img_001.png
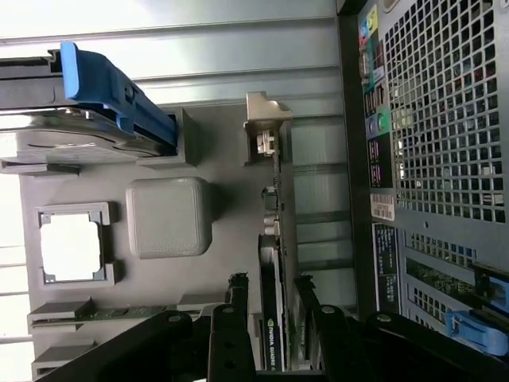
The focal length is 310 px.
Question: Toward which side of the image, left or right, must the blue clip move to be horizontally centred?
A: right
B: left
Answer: A

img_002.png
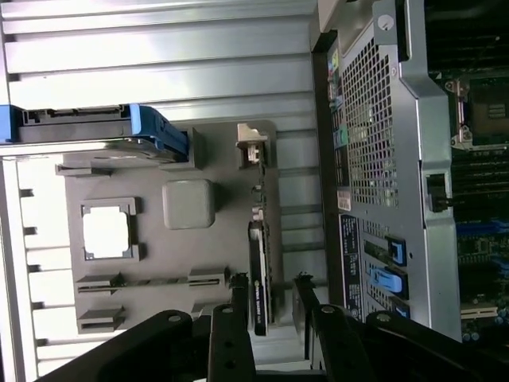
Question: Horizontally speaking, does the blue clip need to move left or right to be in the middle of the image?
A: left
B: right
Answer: A

